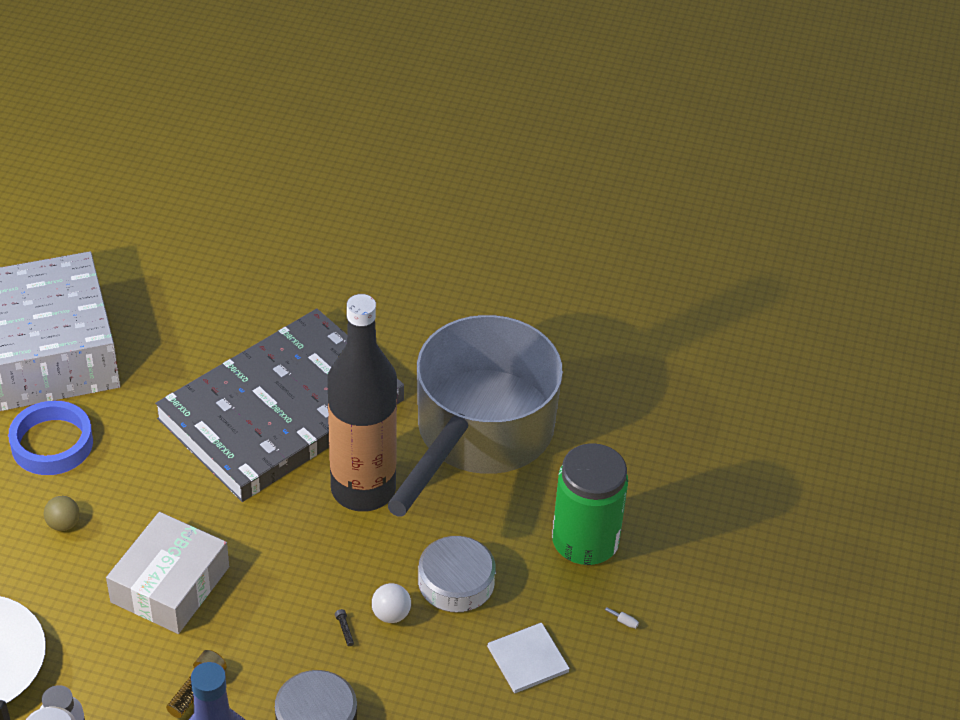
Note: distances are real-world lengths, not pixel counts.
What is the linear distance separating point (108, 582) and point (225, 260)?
550mm

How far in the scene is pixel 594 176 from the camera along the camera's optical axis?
2.594 m

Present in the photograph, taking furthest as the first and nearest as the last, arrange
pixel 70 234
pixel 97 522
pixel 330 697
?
pixel 70 234
pixel 97 522
pixel 330 697

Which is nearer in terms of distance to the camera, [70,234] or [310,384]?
[310,384]

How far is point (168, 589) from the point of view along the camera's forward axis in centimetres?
204.2

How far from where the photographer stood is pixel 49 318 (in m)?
2.264

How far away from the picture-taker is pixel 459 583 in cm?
207.7

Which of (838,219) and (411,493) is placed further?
(838,219)

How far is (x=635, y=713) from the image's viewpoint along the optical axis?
2.013 m

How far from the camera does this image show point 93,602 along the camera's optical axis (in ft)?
6.837

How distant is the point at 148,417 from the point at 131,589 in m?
0.290

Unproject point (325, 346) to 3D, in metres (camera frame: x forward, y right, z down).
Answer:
(2.320, -0.189, -0.016)

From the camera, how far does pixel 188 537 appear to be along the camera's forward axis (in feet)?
6.859

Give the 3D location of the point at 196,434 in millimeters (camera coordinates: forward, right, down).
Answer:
(2217, -331, 87)

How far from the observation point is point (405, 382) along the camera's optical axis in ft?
7.621

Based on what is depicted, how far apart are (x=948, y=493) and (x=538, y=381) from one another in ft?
1.651

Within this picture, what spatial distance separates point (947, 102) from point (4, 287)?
1.352 meters
